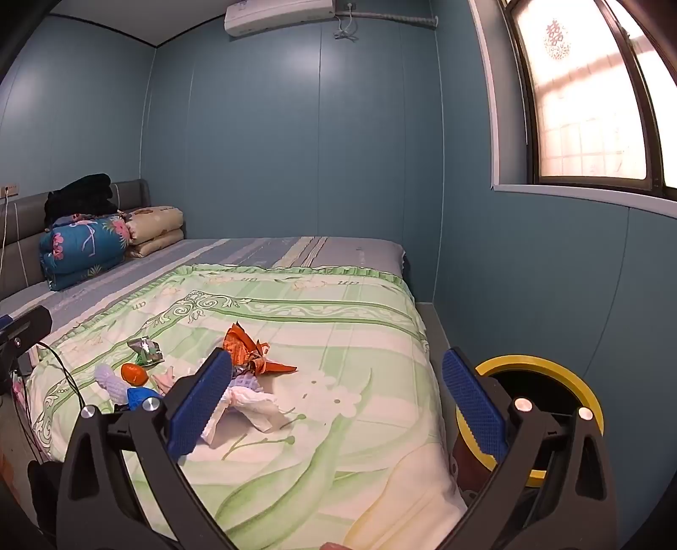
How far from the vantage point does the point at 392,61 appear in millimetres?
1342

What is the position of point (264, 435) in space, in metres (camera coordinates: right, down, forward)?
(-0.100, 0.217, 0.293)

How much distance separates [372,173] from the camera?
163.8cm

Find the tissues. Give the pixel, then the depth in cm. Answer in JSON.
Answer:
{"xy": [254, 404], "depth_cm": 29.7}

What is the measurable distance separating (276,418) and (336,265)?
0.868 metres

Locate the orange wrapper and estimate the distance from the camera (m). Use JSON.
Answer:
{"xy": [250, 351], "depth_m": 0.399}

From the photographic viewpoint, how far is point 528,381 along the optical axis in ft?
1.177

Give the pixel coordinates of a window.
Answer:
(593, 106)

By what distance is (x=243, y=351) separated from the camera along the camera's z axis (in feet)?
1.261

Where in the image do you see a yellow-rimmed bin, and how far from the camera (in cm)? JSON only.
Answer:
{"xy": [546, 368], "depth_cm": 33.9}

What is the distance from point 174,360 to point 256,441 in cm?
29.1

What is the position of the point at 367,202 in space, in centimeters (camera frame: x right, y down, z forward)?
(19.3, -48.8, 170.5)

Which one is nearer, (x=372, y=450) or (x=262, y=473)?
(x=262, y=473)

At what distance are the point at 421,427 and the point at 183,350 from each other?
494mm

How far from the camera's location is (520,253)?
649mm

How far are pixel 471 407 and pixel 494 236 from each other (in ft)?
3.119

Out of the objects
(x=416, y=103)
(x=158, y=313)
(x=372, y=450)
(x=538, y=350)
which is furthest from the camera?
(x=416, y=103)

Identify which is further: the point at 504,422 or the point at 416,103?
the point at 416,103

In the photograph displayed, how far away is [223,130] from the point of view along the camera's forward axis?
1.673 meters

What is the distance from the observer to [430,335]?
1439mm

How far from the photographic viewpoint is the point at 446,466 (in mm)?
255
